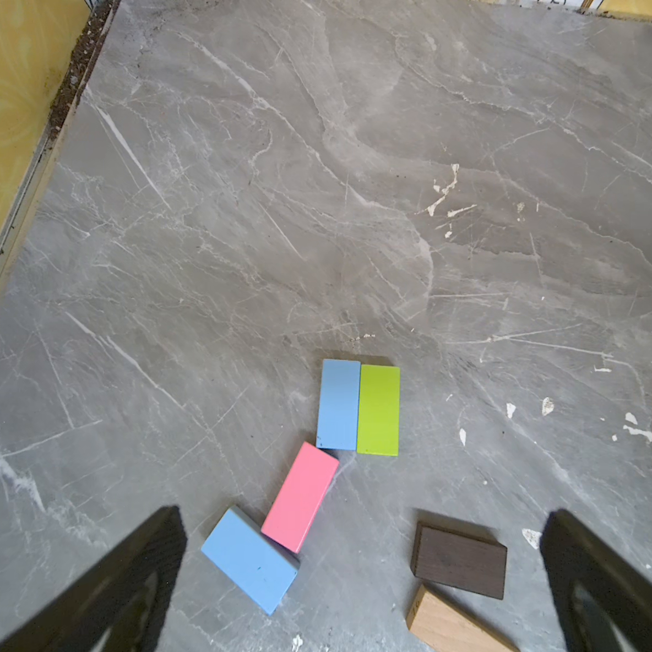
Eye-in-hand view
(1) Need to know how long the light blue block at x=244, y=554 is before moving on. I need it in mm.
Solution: About 60 millimeters, I think.
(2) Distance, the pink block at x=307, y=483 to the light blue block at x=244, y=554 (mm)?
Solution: It's about 56 millimeters.
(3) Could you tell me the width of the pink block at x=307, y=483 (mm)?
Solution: My estimate is 29 millimeters.
